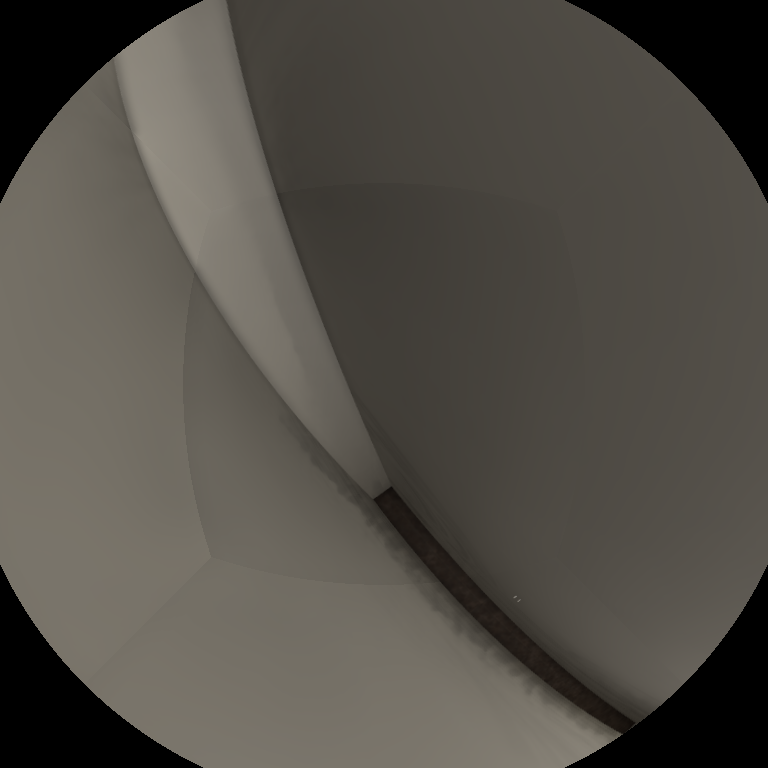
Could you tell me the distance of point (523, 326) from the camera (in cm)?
10.9

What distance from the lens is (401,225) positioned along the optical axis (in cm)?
13.8

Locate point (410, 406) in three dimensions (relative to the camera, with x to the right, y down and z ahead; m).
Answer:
(0.034, 0.029, 0.330)

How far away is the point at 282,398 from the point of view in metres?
0.566

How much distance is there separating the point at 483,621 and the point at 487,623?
3.4 centimetres

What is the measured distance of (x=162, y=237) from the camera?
0.548 feet

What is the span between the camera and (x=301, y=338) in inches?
19.53

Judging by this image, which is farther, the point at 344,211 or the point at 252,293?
the point at 252,293

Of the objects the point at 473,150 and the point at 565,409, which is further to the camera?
the point at 565,409

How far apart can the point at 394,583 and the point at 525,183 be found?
398 mm

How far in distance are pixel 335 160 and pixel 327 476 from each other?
18.64 inches

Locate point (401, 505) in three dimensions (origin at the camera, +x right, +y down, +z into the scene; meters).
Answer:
(0.118, 0.818, 1.587)

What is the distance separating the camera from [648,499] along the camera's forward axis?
2.83 inches

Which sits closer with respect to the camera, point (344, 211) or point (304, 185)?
point (344, 211)

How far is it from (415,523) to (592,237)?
1746 mm

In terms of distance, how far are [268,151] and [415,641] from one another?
563 millimetres

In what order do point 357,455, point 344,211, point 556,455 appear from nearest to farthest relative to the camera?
point 556,455
point 344,211
point 357,455

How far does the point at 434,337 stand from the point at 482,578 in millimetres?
1084

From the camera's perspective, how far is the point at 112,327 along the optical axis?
61 millimetres

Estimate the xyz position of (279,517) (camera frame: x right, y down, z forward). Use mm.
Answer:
(-65, 83, 136)

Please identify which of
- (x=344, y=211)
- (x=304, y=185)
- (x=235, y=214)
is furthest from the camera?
(x=235, y=214)

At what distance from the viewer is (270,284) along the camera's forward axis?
0.381m

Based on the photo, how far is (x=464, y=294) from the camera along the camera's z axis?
13.2 centimetres
